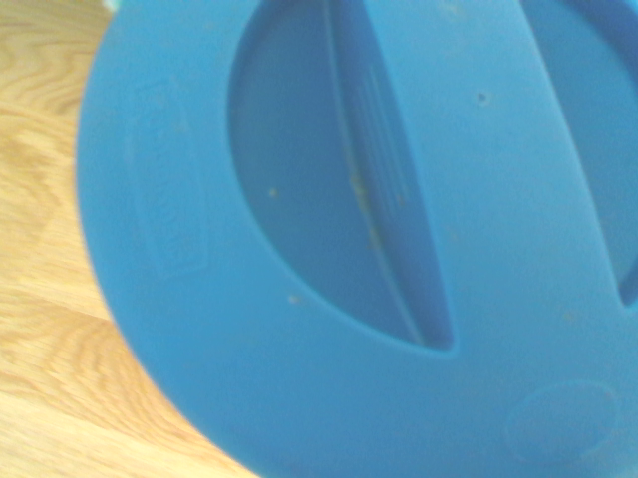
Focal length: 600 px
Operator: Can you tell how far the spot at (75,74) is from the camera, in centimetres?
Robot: It's roughly 36.4 centimetres from the lens.
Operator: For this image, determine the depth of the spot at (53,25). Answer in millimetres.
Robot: Roughly 371 millimetres.
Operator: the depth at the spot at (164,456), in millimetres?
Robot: Depth: 309 millimetres.
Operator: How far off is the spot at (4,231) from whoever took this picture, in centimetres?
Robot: It's about 33.3 centimetres away.
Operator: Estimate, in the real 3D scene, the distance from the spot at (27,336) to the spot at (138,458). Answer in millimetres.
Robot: It comes to 86 millimetres.
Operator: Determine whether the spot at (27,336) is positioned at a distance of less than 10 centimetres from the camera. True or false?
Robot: false
